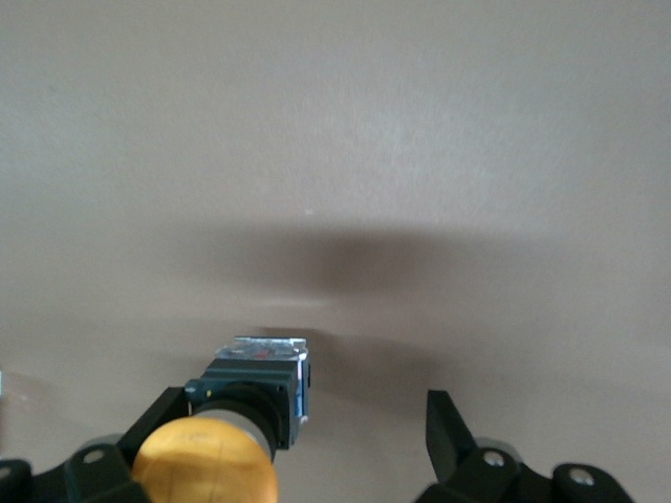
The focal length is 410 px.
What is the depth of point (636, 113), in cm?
17.4
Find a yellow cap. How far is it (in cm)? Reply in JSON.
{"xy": [196, 460], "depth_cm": 10.5}
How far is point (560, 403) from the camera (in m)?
0.19
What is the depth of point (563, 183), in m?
0.18
